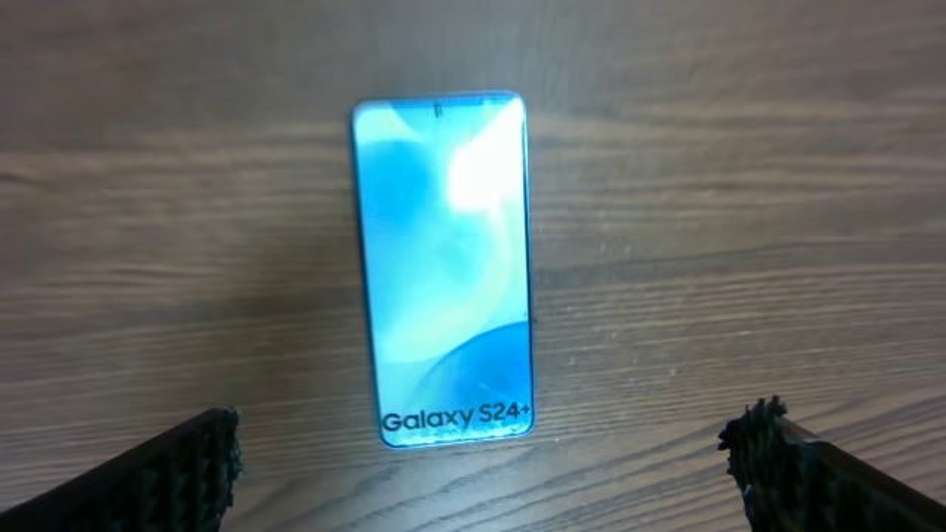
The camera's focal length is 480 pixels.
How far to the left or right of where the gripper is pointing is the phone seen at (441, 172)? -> About 0.014 m left.
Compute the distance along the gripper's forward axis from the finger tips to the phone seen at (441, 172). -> 0.132 m in the pointing direction.
